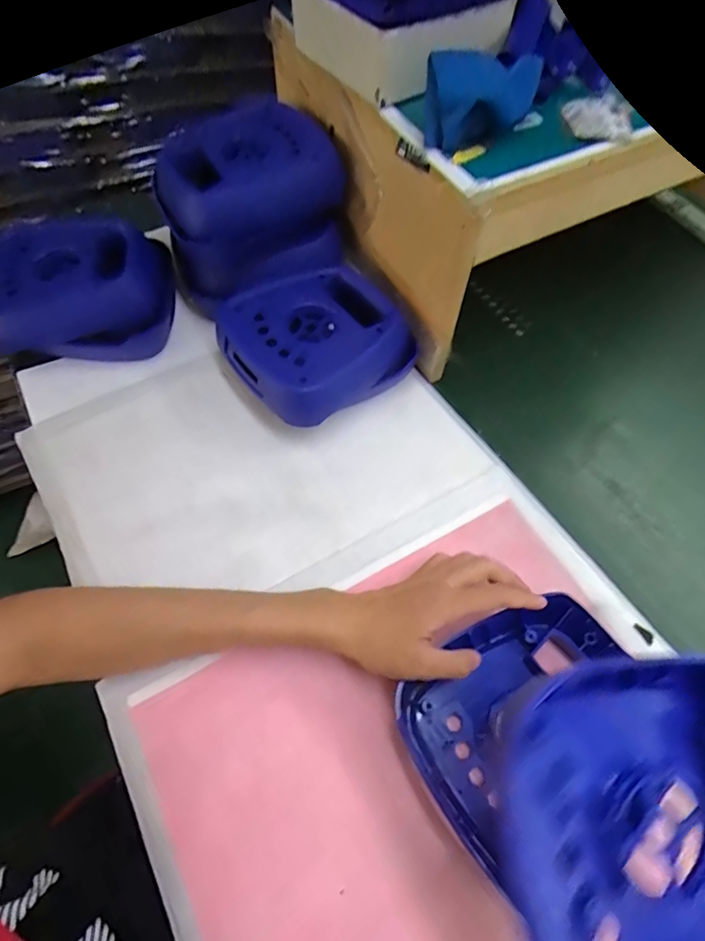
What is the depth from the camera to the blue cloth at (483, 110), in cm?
38.0
